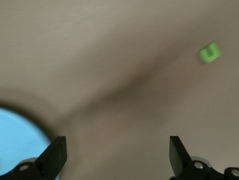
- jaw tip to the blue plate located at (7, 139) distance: 0.185 m.
